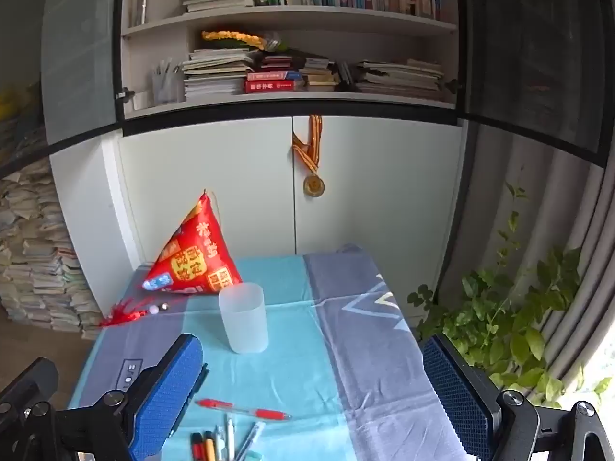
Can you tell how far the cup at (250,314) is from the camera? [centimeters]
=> Roughly 40.9cm
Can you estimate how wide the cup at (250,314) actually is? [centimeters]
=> Roughly 6.4cm
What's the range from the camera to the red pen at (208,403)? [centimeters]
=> Roughly 36.2cm
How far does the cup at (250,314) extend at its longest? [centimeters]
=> Roughly 11.1cm
